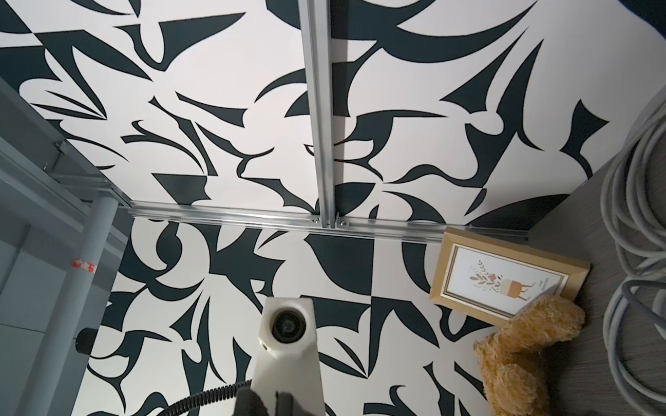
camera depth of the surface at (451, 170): 64.7 cm.
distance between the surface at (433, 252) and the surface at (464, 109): 36.0 cm.
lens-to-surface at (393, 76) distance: 49.0 cm.
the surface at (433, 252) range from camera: 81.6 cm.
